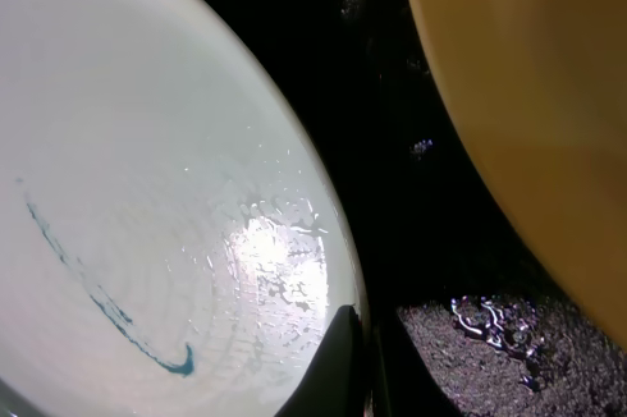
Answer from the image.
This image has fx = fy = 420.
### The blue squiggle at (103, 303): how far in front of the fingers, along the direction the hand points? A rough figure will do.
1 inch

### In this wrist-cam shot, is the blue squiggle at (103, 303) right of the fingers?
No

